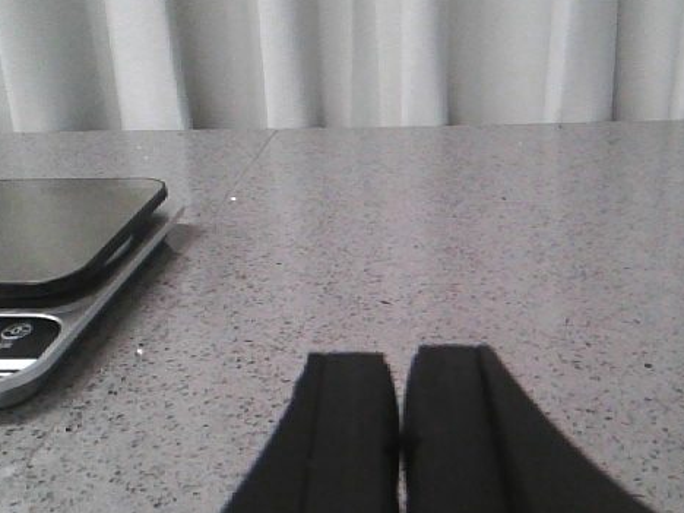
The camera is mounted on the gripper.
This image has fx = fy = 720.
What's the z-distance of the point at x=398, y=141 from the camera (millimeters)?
It's 662 mm away.
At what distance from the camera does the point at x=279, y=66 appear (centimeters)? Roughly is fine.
The camera is 71 cm from the point at x=279, y=66.
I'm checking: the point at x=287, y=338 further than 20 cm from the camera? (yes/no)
Yes.
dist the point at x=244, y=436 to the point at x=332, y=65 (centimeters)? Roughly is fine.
The distance is about 51 cm.
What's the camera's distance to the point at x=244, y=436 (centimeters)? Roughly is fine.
The camera is 29 cm from the point at x=244, y=436.
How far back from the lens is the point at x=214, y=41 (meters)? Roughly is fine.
Estimated at 0.73 m.
